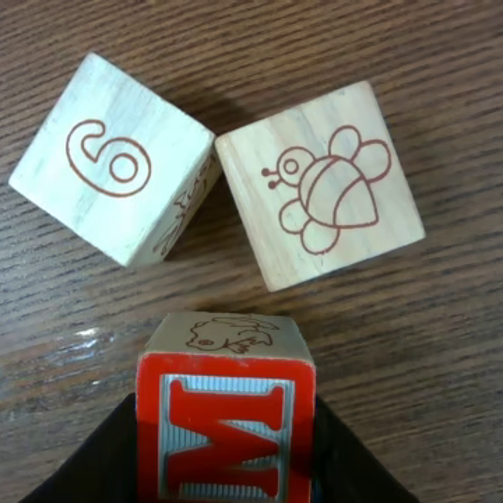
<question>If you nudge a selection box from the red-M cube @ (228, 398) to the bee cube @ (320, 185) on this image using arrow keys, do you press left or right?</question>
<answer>right</answer>
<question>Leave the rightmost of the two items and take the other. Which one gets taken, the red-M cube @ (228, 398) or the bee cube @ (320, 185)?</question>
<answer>the red-M cube</answer>
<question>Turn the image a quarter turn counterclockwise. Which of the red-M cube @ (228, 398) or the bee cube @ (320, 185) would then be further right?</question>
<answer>the red-M cube</answer>
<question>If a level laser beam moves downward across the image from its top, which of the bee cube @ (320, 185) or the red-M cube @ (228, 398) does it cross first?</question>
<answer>the bee cube</answer>
